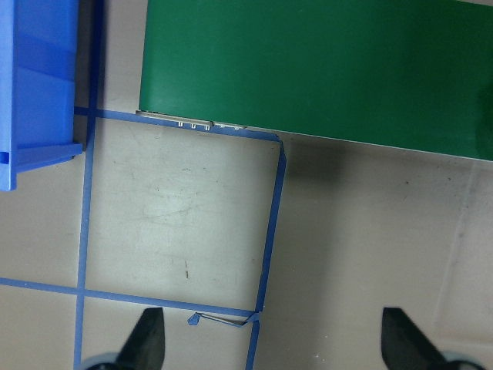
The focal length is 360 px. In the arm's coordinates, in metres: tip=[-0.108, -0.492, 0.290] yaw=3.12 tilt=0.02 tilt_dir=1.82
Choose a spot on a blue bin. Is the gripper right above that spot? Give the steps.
Blue bin: at (38, 30)
Where the gripper would land: (259, 201)
Offset right in the image: about -0.209 m
Offset up in the image: about 0.186 m
Image right, in the arm's axes = (cos(yaw), sin(yaw)) = (cos(3.12), sin(3.12)) = (-1.000, 0.022)
Image up, in the arm's axes = (-sin(yaw), cos(yaw)) = (-0.022, -1.000)
Move = offset right * image right + offset up * image up = -0.209 * (-1.000, 0.022) + 0.186 * (-0.022, -1.000) = (0.205, -0.191) m
Goal = tip + move = (-0.108, -0.492) + (0.205, -0.191) = (0.097, -0.683) m
Length of the move = sqrt(0.205^2 + (-0.191)^2) = 0.280 m
Lined up (within 0.02 m)? 0.280 >= 0.02, so no
